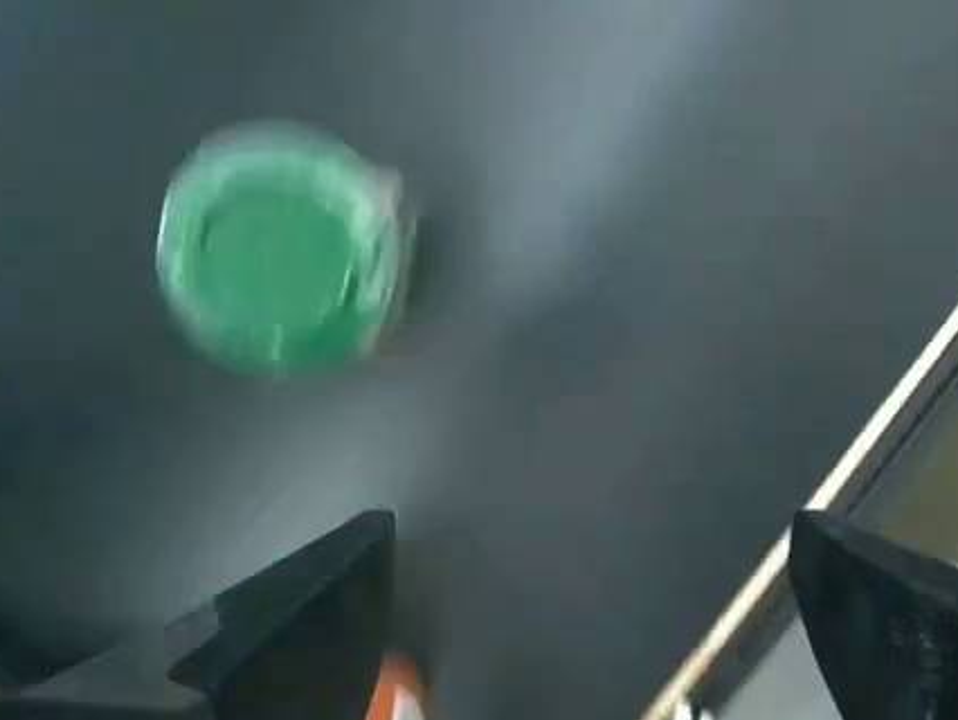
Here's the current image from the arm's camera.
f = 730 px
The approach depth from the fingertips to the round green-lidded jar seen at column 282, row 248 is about 4.2 centimeters.
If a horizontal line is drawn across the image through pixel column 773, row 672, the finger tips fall above it.
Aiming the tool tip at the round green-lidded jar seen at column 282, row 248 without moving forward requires 5.7 centimeters left and 3.7 centimeters up.
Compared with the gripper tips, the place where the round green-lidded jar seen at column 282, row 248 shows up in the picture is higher.
